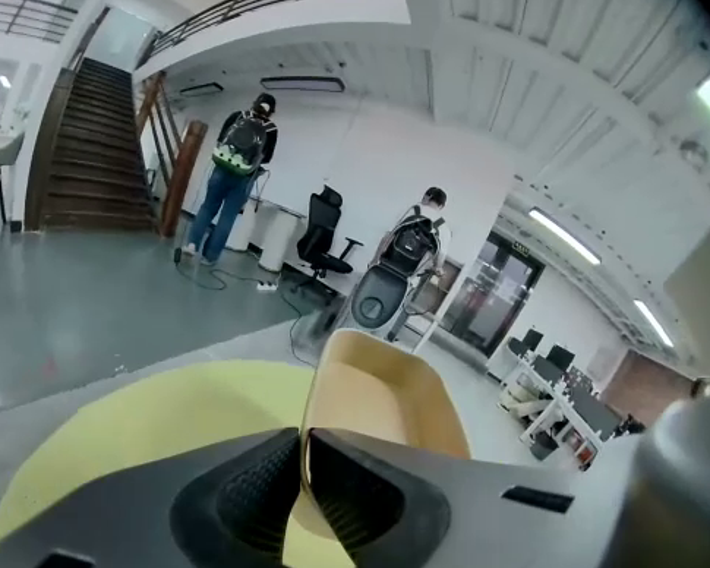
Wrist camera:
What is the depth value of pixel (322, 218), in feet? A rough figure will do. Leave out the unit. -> 8
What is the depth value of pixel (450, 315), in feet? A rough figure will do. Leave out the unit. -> 15
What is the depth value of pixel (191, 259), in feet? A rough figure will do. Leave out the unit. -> 5
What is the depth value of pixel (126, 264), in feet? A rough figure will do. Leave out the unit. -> 3
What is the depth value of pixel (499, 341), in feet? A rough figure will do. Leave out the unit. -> 14
